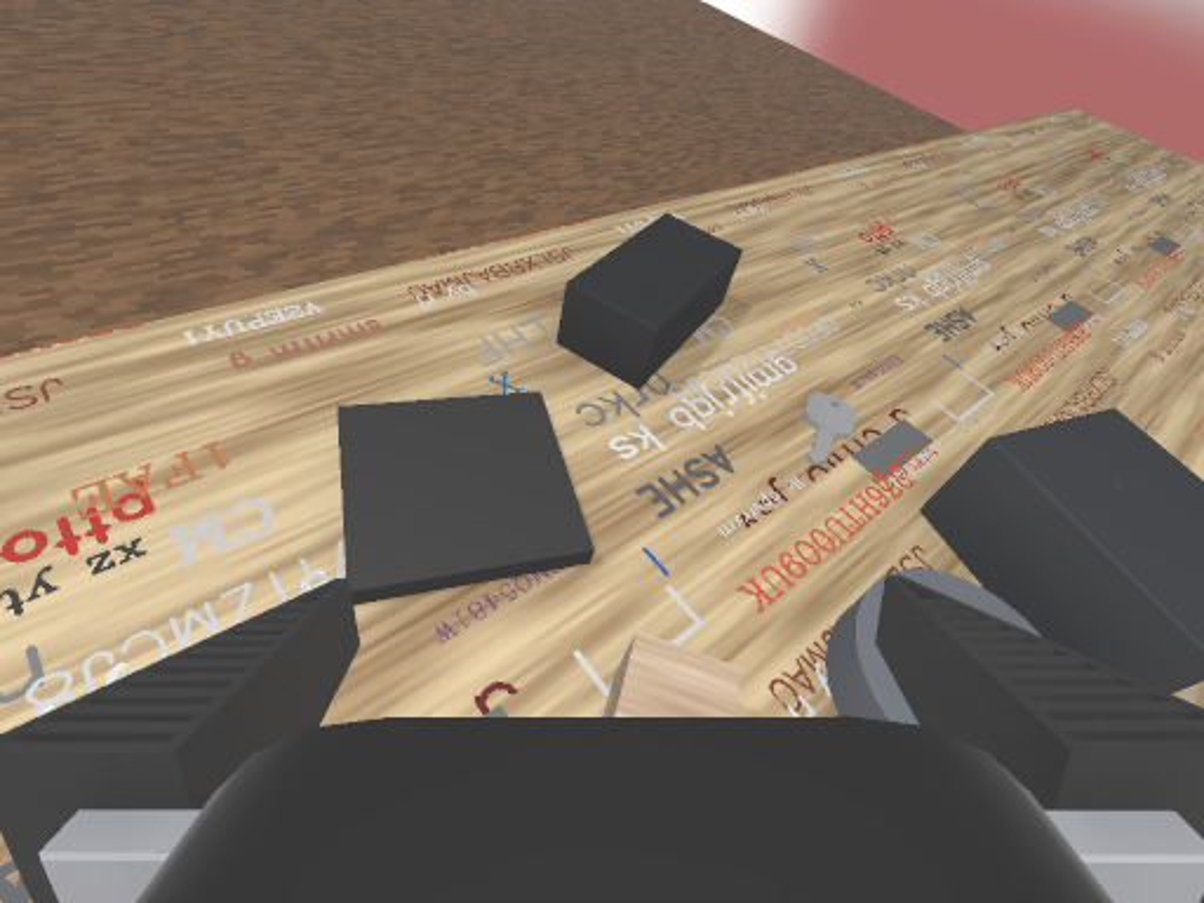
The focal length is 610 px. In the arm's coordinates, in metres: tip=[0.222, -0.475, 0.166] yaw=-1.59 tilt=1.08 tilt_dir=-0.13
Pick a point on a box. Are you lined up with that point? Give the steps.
Box: pixel (1087, 542)
Spot straight below the gripper: (562, 731)
Error right in the image: about 0.153 m
Error up in the image: about 0.052 m
Image right, in the arm's axes = (cos(yaw), sin(yaw)) = (cos(-1.59), sin(-1.59)) = (-0.019, -1.000)
Image up, in the arm's axes = (-sin(yaw), cos(yaw)) = (1.000, -0.019)
Move = error right * image right + error up * image up = 0.153 * (-0.019, -1.000) + 0.052 * (1.000, -0.019) = (0.049, -0.154) m
Target = tip + move = (0.222, -0.475) + (0.049, -0.154) = (0.271, -0.629) m
Distance to move = sqrt(0.049^2 + (-0.154)^2) = 0.162 m
Lined up (within 0.02 m)? 0.162 >= 0.02, so no
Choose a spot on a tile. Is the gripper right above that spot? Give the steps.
Tile: pixel (455, 495)
Spot straight below the gripper: (562, 731)
Error right in the image: about -0.039 m
Error up in the image: about 0.066 m
Image right, in the arm's axes = (cos(yaw), sin(yaw)) = (cos(-1.59), sin(-1.59)) = (-0.019, -1.000)
Image up, in the arm's axes = (-sin(yaw), cos(yaw)) = (1.000, -0.019)
Move = error right * image right + error up * image up = -0.039 * (-0.019, -1.000) + 0.066 * (1.000, -0.019) = (0.067, 0.038) m
Target = tip + move = (0.222, -0.475) + (0.067, 0.038) = (0.289, -0.437) m
Distance to move = sqrt(0.067^2 + 0.038^2) = 0.077 m
Lined up (within 0.02 m)? 0.077 >= 0.02, so no
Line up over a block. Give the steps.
Block: pixel (645, 297)
Spot straight below the gripper: (562, 731)
Error right in the image: about 0.021 m
Error up in the image: about 0.157 m
Image right, in the arm's axes = (cos(yaw), sin(yaw)) = (cos(-1.59), sin(-1.59)) = (-0.019, -1.000)
Image up, in the arm's axes = (-sin(yaw), cos(yaw)) = (1.000, -0.019)
Move = error right * image right + error up * image up = 0.021 * (-0.019, -1.000) + 0.157 * (1.000, -0.019) = (0.157, -0.024) m
Target = tip + move = (0.222, -0.475) + (0.157, -0.024) = (0.379, -0.499) m
Distance to move = sqrt(0.157^2 + (-0.024)^2) = 0.159 m
Already lined up (within 0.02 m)? 0.159 >= 0.02, so no
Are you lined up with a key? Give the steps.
Key: pixel (826, 424)
Spot straight below the gripper: (562, 731)
Error right in the image: about 0.107 m
Error up in the image: about 0.130 m
Image right, in the arm's axes = (cos(yaw), sin(yaw)) = (cos(-1.59), sin(-1.59)) = (-0.019, -1.000)
Image up, in the arm's axes = (-sin(yaw), cos(yaw)) = (1.000, -0.019)
Move = error right * image right + error up * image up = 0.107 * (-0.019, -1.000) + 0.130 * (1.000, -0.019) = (0.128, -0.109) m
Target = tip + move = (0.222, -0.475) + (0.128, -0.109) = (0.350, -0.584) m
Distance to move = sqrt(0.128^2 + (-0.109)^2) = 0.168 m
Lined up (within 0.02 m)? 0.168 >= 0.02, so no
